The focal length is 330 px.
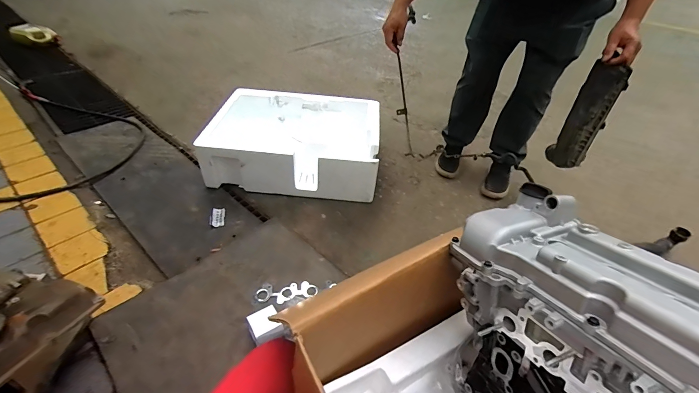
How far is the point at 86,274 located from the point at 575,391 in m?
1.30

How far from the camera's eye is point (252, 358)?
626 mm

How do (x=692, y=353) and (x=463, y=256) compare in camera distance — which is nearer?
(x=692, y=353)

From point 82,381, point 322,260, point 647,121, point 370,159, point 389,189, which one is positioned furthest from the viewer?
point 647,121

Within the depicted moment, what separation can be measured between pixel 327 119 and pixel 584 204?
1.25 meters

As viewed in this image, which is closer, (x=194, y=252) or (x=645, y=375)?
(x=645, y=375)

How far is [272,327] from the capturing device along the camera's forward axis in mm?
879

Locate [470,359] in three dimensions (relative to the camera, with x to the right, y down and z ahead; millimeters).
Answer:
(248, 335, 668)

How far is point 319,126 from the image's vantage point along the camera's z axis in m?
1.68

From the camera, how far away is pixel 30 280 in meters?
0.68

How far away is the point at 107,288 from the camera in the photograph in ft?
3.39

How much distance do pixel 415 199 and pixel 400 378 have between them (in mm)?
858

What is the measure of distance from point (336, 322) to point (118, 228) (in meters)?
1.10

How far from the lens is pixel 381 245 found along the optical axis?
48.27 inches

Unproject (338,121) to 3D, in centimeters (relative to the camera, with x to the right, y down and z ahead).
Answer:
(-5.7, -38.6, 167.1)

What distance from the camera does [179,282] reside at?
1.03 meters

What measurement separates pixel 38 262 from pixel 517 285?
137.0cm

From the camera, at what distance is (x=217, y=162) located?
4.176ft

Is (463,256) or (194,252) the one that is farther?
(194,252)

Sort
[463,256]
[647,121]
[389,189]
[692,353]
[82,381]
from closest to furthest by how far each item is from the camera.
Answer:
[692,353] < [463,256] < [82,381] < [389,189] < [647,121]

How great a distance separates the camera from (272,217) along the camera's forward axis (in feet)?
4.11

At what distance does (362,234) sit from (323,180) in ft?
0.88

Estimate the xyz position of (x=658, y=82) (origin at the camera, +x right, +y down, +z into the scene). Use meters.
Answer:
(1.969, -0.725, 2.081)
